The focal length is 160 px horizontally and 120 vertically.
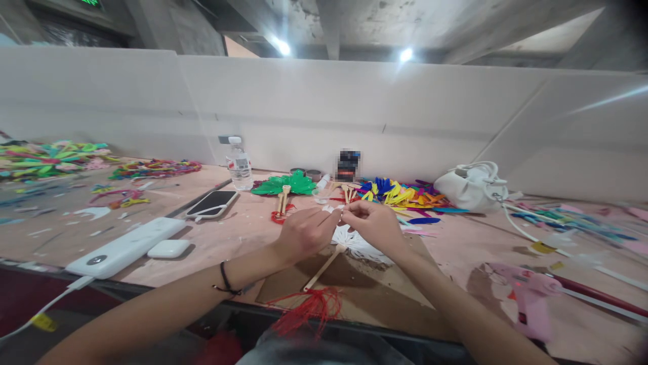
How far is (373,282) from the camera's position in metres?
0.279

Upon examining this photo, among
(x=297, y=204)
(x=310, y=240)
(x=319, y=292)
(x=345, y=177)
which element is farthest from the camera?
(x=345, y=177)

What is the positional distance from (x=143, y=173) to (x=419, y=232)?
96.7 cm

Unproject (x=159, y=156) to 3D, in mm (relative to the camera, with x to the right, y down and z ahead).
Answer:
(-777, -179, 791)

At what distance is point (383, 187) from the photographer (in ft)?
2.012

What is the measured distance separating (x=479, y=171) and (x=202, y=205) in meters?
0.878

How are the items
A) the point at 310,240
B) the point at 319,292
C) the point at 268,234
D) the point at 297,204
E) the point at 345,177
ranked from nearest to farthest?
1. the point at 310,240
2. the point at 319,292
3. the point at 268,234
4. the point at 297,204
5. the point at 345,177

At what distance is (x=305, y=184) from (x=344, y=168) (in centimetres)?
19.0

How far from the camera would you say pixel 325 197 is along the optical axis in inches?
21.31

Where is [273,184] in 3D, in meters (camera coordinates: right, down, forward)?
(-0.164, 0.001, 0.584)

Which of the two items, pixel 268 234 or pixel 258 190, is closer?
pixel 268 234

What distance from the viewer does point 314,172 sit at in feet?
2.222

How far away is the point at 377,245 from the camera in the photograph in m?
0.234

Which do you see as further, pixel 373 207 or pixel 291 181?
pixel 291 181

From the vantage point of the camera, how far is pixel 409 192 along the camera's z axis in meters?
0.579

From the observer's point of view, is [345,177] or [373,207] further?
[345,177]

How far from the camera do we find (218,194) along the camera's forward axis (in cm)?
51.5

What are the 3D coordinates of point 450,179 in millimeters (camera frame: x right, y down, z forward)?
(468, -24, 573)

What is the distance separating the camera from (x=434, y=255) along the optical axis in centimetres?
35.0

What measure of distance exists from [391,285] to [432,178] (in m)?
0.643

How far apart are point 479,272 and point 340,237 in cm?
28.0

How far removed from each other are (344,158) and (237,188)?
0.427 meters

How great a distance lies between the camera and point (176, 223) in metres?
0.361
